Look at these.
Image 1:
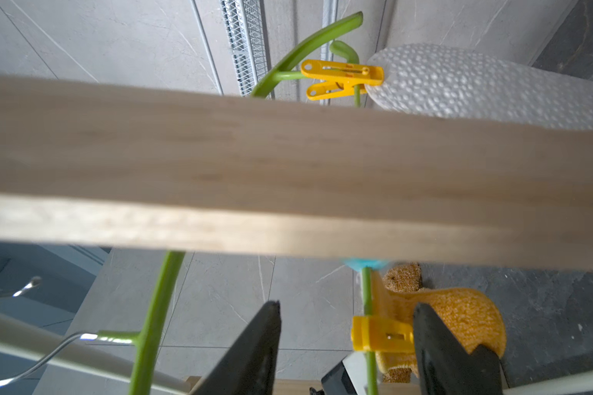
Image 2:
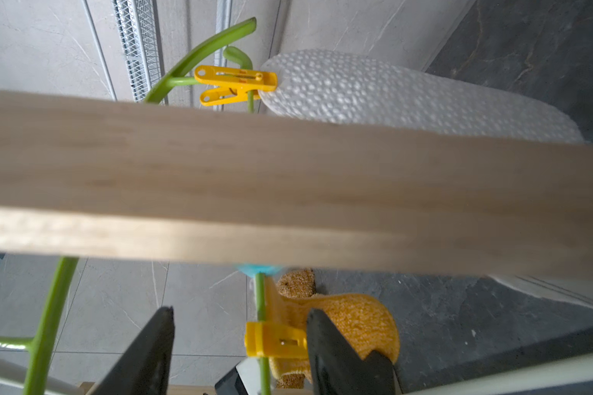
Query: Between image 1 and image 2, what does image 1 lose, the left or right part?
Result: Right
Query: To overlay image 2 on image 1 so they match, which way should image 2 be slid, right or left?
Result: Right
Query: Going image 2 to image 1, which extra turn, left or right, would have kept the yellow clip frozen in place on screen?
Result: Right
